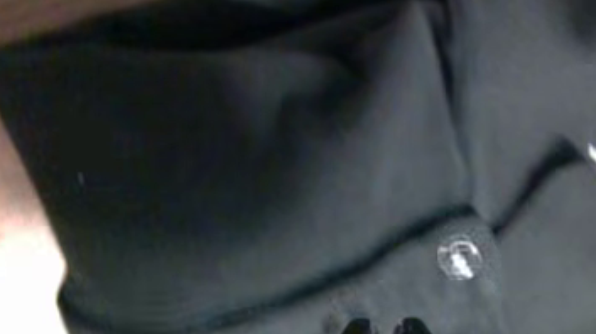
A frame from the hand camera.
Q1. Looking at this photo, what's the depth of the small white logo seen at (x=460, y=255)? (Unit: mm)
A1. 155 mm

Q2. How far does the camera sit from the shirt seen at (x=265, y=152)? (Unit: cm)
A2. 13.3 cm

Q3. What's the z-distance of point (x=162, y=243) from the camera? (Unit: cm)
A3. 12.8 cm

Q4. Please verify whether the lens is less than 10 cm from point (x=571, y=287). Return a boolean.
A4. false

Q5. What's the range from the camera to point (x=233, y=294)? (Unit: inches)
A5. 5.2 in

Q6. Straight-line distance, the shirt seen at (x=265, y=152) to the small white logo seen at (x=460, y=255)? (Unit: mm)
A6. 66 mm

